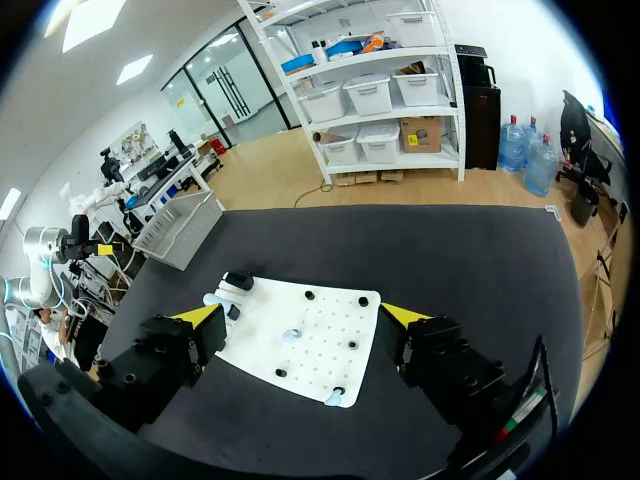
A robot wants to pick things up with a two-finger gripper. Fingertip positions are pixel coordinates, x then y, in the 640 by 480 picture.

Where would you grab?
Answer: [[226, 285], [257, 288]]

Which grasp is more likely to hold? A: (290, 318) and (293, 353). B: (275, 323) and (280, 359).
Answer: A

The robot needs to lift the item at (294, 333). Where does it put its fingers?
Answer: [[292, 324], [292, 345]]

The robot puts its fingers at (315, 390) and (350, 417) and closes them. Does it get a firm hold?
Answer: Yes

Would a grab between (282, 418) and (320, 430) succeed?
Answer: No

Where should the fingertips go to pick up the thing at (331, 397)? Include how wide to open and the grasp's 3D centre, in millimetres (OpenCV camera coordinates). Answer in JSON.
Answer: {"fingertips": [[322, 391], [352, 399]], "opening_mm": 37, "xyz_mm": [34, 186, 189]}

